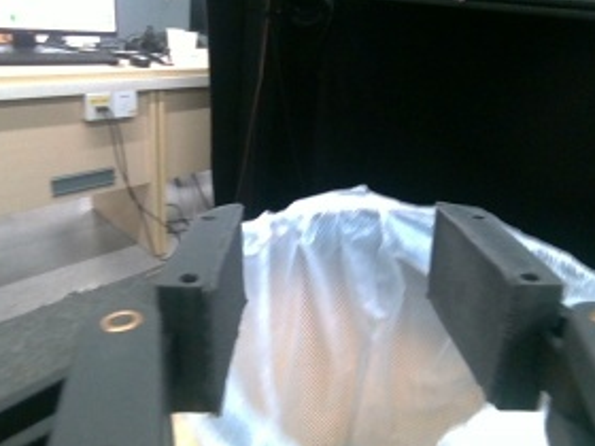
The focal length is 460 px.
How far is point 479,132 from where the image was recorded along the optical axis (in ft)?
3.87

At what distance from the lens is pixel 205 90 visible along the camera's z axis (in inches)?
68.05

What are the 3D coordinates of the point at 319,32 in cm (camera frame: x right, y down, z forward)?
(7.1, -60.7, 145.8)

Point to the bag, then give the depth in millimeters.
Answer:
(341,332), 349 millimeters

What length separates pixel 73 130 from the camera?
144.2 cm

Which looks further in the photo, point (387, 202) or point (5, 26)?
point (5, 26)

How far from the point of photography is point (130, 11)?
4.40m

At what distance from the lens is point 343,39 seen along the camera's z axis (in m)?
1.41

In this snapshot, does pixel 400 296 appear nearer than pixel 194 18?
Yes

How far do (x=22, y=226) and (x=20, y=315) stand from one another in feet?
2.18

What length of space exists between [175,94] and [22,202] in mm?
622

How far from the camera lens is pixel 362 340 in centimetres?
35.3

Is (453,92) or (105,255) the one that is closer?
(453,92)

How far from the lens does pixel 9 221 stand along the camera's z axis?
2009mm

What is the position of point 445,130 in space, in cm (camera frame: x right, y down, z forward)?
(39.9, -25.0, 124.6)

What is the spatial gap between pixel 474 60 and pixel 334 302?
100.8 cm

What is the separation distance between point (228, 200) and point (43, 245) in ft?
2.71

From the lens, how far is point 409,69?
1271 mm
